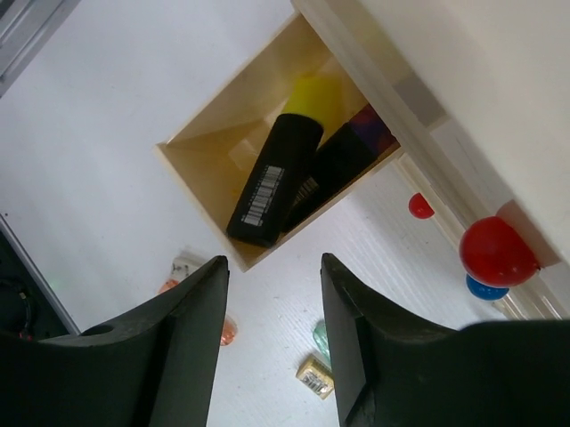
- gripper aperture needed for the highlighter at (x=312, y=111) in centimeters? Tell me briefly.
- About 2.5 centimetres across.
